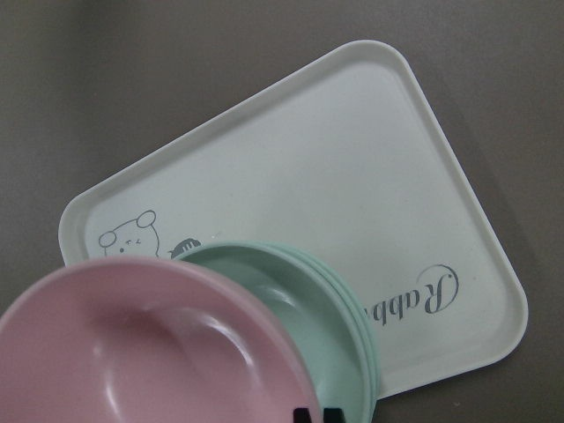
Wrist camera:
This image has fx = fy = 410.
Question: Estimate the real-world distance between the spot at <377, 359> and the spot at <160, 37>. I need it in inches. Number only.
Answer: 12.0

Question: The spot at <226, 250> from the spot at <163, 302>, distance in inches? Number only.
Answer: 2.6

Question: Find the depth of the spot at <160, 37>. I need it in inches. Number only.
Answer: 13.5

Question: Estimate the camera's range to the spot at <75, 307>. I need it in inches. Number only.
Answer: 8.1

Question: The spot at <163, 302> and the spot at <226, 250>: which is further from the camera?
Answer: spot at <226, 250>

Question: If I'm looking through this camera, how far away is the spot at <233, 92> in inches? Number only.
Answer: 12.5

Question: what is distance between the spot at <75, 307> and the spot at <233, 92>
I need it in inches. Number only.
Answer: 7.6

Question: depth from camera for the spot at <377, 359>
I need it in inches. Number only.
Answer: 10.4

